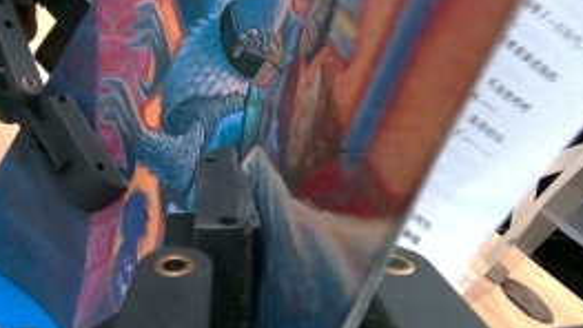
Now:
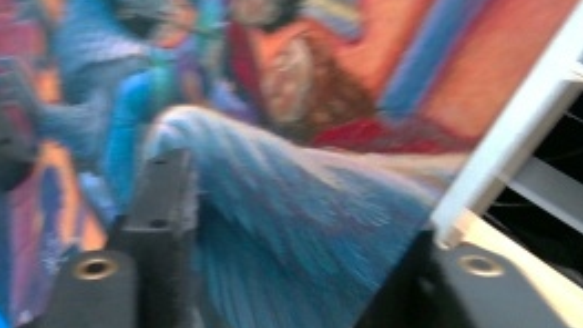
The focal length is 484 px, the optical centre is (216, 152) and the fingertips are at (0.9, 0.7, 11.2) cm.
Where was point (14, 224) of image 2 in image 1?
[91, 243]
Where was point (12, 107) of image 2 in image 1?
[108, 127]
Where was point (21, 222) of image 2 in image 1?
[98, 242]
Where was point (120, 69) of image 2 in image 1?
[220, 105]
